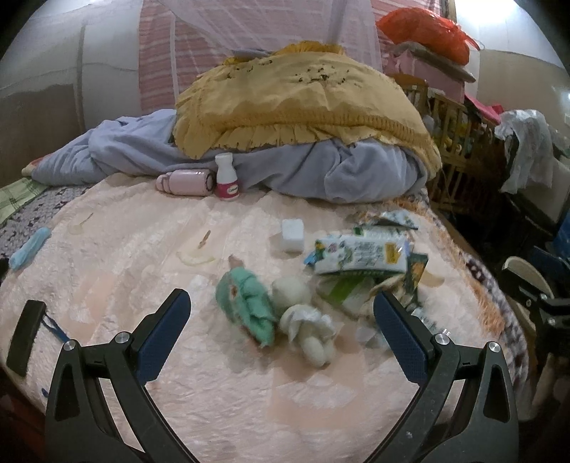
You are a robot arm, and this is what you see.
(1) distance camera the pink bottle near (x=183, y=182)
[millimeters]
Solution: 489 mm.
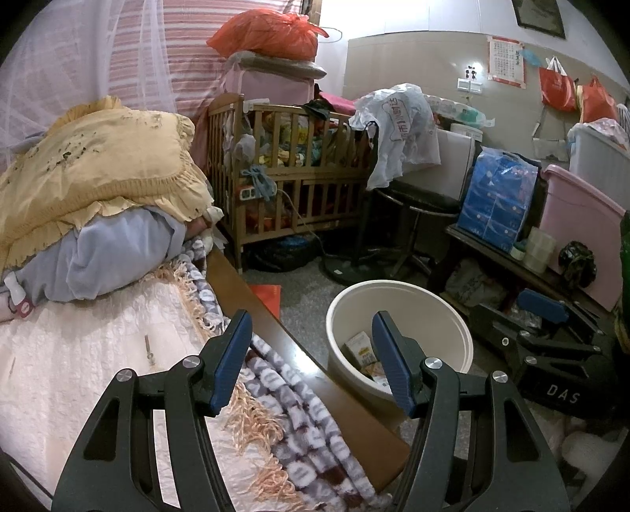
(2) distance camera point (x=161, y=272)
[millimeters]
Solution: 402 mm.
